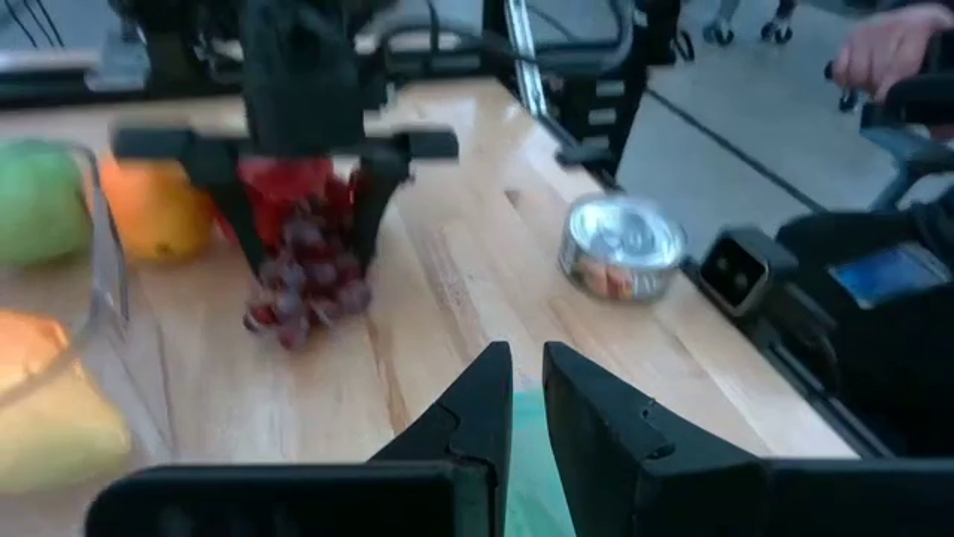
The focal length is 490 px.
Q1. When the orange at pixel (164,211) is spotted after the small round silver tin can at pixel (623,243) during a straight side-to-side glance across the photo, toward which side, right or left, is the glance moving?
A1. left

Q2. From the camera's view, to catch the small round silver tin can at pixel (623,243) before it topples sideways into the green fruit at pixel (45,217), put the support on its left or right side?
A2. left

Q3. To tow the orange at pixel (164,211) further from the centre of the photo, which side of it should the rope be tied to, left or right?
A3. left

